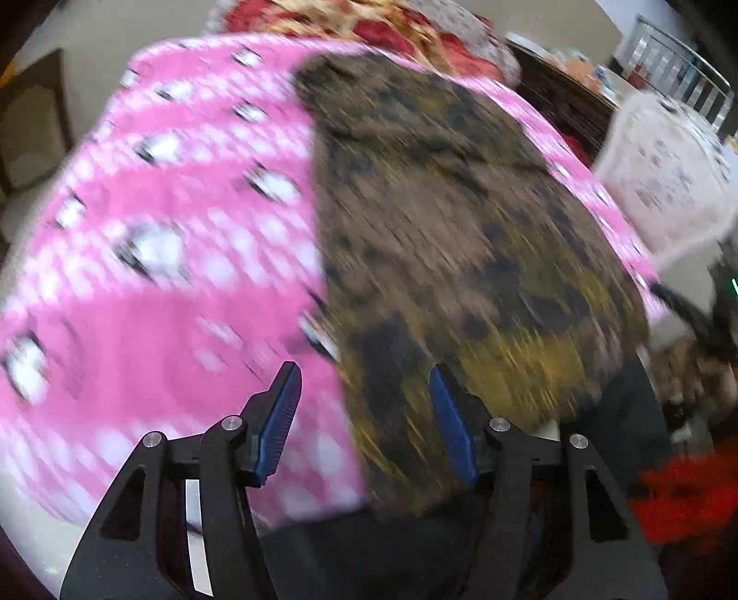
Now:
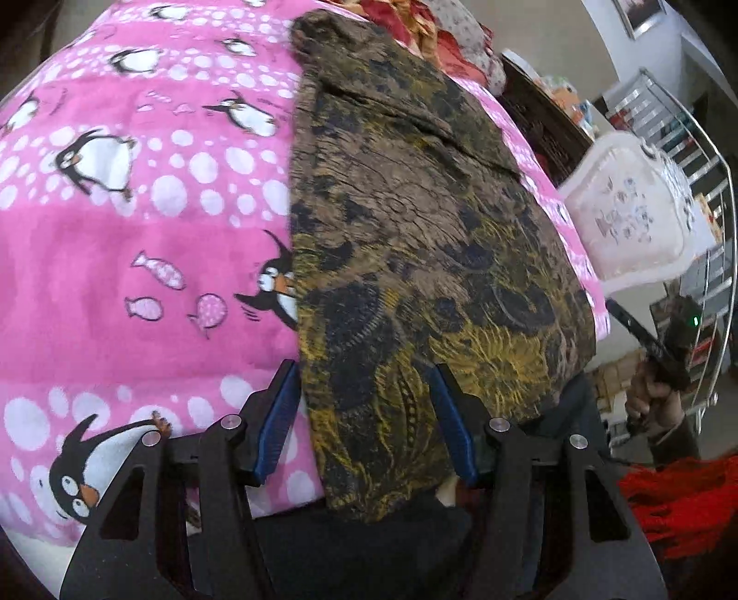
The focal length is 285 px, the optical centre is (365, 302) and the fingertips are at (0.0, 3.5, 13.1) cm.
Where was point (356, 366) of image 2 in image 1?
[389, 388]
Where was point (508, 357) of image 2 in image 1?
[540, 362]
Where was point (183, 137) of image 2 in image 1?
[220, 216]
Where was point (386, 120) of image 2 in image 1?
[400, 153]
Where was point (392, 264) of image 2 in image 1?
[417, 296]
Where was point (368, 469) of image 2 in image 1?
[406, 474]
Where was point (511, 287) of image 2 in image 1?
[542, 291]
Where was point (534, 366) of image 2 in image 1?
[568, 367]
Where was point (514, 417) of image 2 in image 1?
[547, 419]
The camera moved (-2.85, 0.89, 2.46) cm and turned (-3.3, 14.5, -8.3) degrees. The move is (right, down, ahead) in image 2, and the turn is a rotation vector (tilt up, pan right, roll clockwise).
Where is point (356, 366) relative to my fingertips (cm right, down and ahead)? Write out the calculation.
Same point in image 1: (389, 388)
Lens distortion: small
Without the rotation = (389, 388) rotated by (3.3, -14.5, 8.3) degrees = (305, 369)
Shift in x = 305 - 356 = -51 px
Pixels from centre = 305 - 365 = -60 px
Depth = (focal length * move right - pixels from centre * move ahead) / shift = (285 * (-2.85) - (-60) * 2.46) / (-51) = (-812.25 - (-147.6)) / (-51) = -664.65 / (-51) = 13.0 cm
Right of the camera = (x - centre x) * depth / focal length = (356 - 365) * 13.0 / 285 = -0.4 cm
Down from the camera = (y - centre y) * depth / focal length = (366 - 302) * 13.0 / 285 = 2.9 cm
Offset = (right, down, depth) - fingertips = (-0.4, 2.9, 13.0) - (0.0, 3.5, 13.1) = (-0.4, -0.6, -0.1) cm
Would closing now pinch that exact spot? yes
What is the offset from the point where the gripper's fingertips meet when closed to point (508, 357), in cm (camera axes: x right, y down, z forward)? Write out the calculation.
Same point in image 1: (540, 362)
Lens distortion: too large to triangulate
Estimated depth: about 17.9 cm
Right of the camera: about 10.0 cm
Down from the camera: about 3.8 cm
Offset = (right, down, depth) - fingertips = (10.0, 3.8, 17.9) - (0.0, 3.5, 13.1) = (10.0, 0.3, 4.8) cm
Would closing now pinch that exact spot? no
